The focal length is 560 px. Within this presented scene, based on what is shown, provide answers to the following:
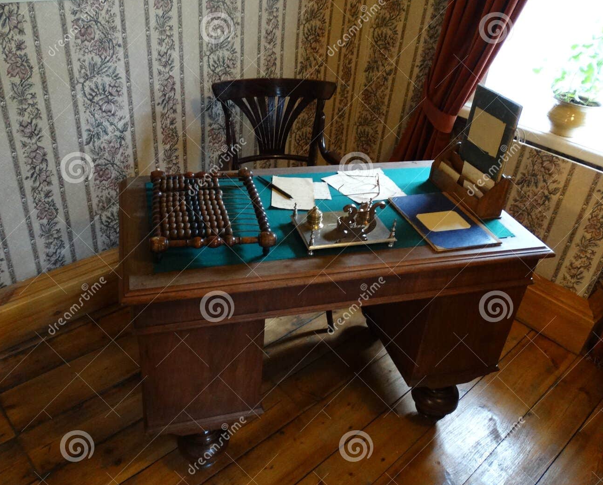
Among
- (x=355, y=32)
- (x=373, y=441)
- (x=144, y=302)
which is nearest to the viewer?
(x=144, y=302)

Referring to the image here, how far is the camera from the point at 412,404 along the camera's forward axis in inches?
86.6

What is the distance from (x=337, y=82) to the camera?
318cm

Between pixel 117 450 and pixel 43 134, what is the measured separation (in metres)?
1.24

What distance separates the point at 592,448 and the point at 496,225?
965mm

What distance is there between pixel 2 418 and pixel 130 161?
46.1 inches

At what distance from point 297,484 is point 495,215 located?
3.64 feet

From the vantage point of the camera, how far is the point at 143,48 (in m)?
2.33

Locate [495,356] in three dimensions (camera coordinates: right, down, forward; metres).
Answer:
(0.67, 0.40, 1.96)

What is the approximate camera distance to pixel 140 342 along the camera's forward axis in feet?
4.96

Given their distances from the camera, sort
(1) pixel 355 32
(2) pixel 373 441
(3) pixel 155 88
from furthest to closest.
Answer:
(1) pixel 355 32, (3) pixel 155 88, (2) pixel 373 441

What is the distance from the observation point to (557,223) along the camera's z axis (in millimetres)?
2465

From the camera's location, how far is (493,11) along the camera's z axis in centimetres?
232

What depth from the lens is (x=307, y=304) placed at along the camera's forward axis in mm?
1583

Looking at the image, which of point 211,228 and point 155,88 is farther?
point 155,88

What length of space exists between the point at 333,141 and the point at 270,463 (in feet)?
6.44

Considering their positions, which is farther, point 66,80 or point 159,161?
point 159,161

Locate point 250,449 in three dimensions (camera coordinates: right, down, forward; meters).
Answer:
(-0.18, 0.74, 1.97)

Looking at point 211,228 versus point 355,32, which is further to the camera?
point 355,32

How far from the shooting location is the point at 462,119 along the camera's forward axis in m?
2.71

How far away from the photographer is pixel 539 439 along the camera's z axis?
2104 millimetres

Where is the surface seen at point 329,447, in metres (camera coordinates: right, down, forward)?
(0.10, 0.74, 2.01)

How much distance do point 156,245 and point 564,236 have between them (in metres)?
1.83
